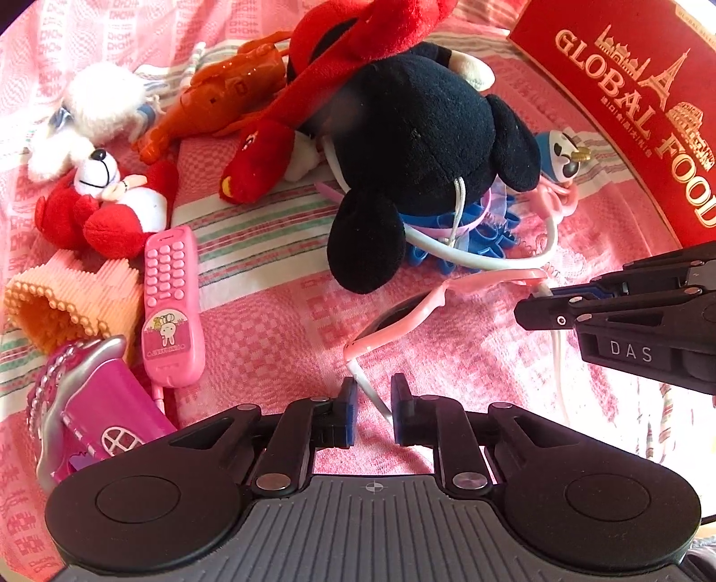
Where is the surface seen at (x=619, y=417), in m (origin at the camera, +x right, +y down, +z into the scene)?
(0.185, 0.085, 0.189)

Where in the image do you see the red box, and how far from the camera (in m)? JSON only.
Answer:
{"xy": [627, 112], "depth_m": 0.274}

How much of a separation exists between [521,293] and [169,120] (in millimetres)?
287

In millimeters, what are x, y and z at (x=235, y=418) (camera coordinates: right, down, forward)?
(-40, 34, 88)

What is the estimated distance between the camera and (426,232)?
18.8cm

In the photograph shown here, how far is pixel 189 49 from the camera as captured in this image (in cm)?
26.9

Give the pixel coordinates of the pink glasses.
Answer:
(402, 313)

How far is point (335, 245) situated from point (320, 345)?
0.054 metres

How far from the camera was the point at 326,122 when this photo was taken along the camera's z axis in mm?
178

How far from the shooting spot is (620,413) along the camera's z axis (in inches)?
7.47

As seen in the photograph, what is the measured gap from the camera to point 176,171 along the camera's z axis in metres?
0.190

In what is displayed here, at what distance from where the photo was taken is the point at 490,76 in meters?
0.164

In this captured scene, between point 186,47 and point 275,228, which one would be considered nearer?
point 275,228

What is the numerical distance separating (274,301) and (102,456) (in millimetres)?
126

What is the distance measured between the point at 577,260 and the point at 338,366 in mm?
204

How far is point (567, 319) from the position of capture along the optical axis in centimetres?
13.3

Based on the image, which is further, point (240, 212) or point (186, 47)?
point (186, 47)

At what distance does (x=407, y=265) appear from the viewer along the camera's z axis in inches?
8.08

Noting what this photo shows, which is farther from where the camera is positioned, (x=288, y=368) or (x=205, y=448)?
(x=288, y=368)
